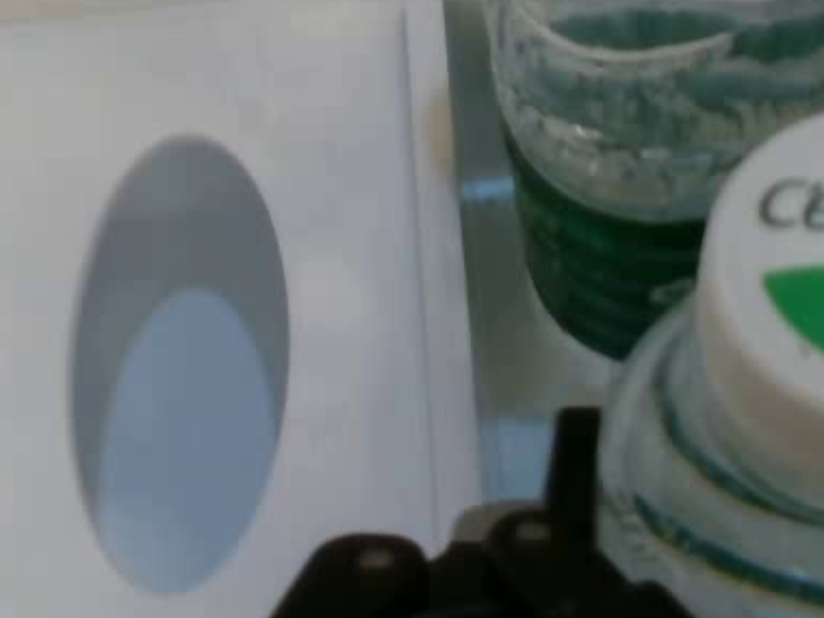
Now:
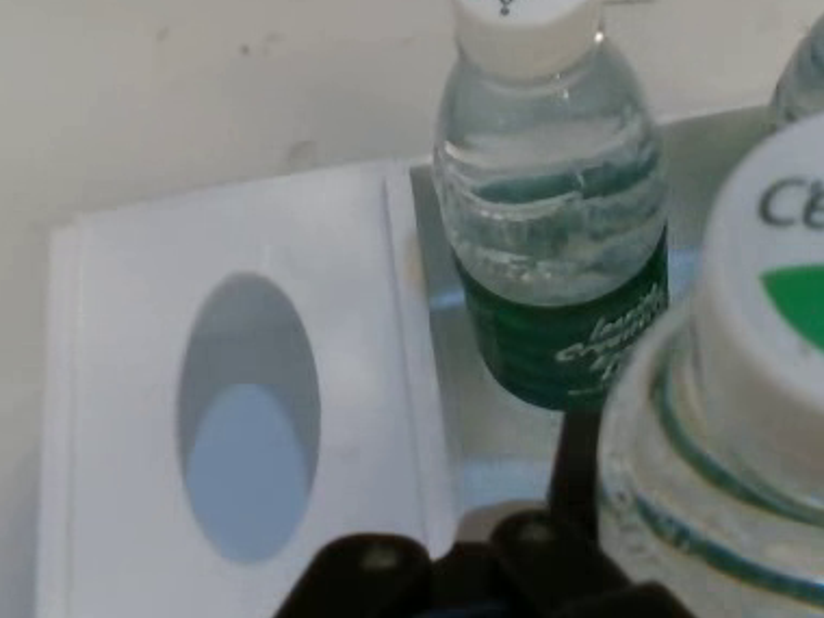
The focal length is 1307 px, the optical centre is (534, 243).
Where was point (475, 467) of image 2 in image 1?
[511, 429]
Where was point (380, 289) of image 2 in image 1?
[388, 174]
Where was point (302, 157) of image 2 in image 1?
out of view
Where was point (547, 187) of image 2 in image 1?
[672, 29]
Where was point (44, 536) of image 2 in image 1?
out of view
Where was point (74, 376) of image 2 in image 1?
out of view
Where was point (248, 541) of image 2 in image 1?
[192, 506]
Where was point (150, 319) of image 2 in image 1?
[45, 197]
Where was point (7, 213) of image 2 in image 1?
out of view
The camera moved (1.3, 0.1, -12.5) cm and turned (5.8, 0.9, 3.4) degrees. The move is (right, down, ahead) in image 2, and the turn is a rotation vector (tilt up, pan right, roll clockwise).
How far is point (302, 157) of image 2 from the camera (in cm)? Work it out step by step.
Same point in image 1: out of view, so can't triangulate
Depth by eye ≈ 50.6 cm
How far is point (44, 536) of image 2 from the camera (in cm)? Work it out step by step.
Same point in image 1: out of view, so can't triangulate
Depth by eye ≈ 34.3 cm
